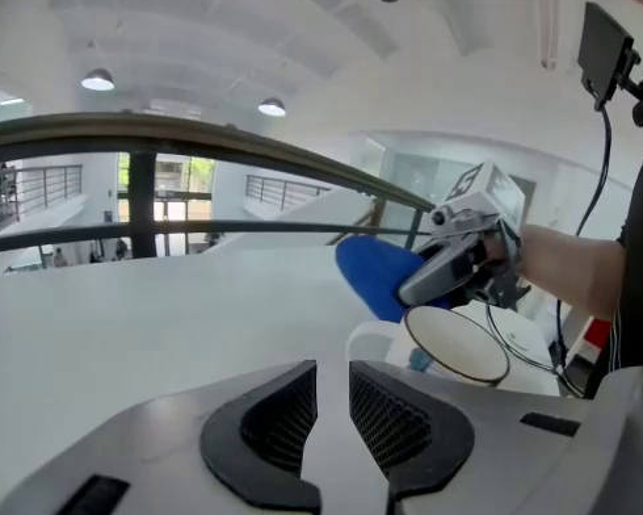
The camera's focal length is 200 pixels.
Prompt: Which one is deeper in the image, pixel [273, 313] or pixel [366, 95]?
Response: Pixel [366, 95].

Prompt: Could you estimate how far pixel [357, 89] is from the camera?
Response: About 3.21 metres.

Prompt: Which is farther away in this picture, pixel [373, 221] or pixel [226, 342]?
Response: Pixel [373, 221].

Prompt: Out of pixel [332, 272] and pixel [315, 87], which is closer in?
Response: Pixel [332, 272].

Prompt: For the log: distance between pixel [315, 87] and pixel [357, 89]?
Response: About 1.25 metres.

